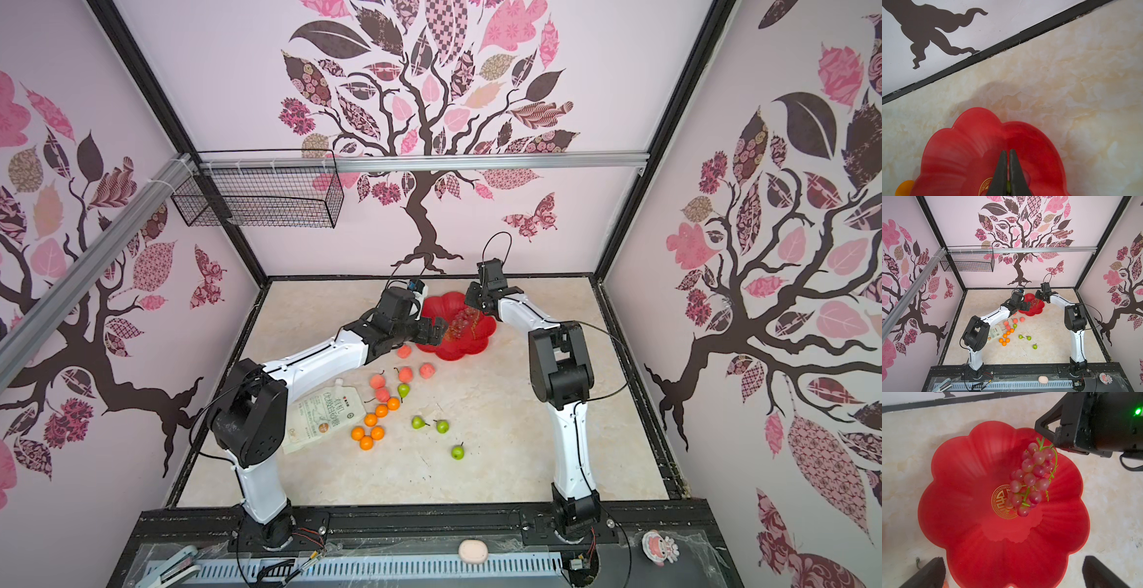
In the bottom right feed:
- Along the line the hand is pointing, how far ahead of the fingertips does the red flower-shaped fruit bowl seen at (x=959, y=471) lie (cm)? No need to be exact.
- 16 cm.
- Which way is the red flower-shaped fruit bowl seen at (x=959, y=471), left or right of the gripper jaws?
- Left.
